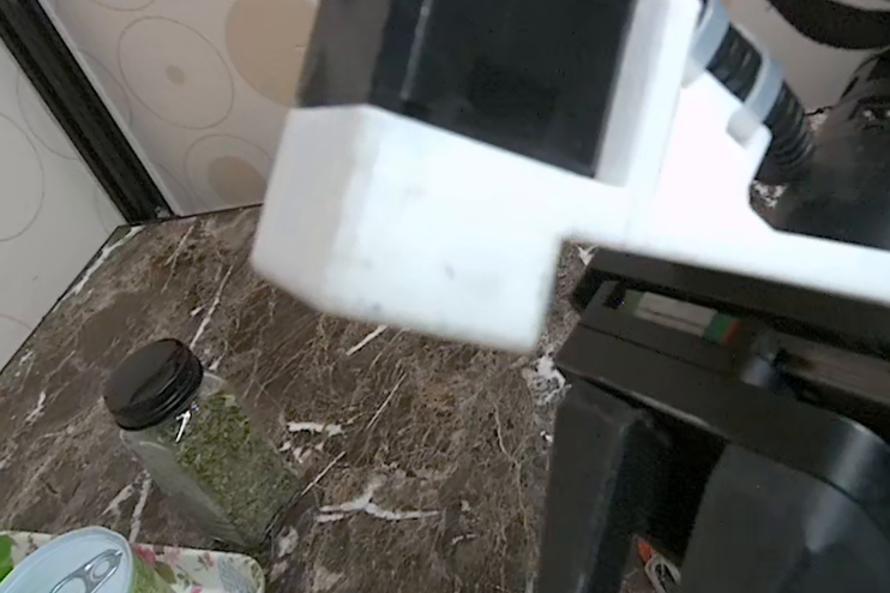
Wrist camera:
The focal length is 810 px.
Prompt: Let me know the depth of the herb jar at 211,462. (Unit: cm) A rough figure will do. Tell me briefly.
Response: Close to 39 cm.

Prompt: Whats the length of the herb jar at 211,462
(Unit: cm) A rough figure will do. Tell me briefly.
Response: Probably 11 cm.

